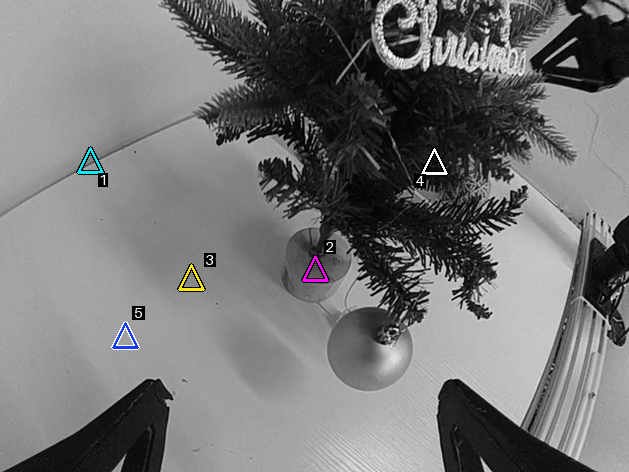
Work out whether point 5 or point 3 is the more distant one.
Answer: point 3
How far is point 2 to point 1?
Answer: 41.8 centimetres
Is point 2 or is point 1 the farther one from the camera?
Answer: point 1
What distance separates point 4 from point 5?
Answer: 33.9 centimetres
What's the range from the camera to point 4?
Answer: 16.3 centimetres
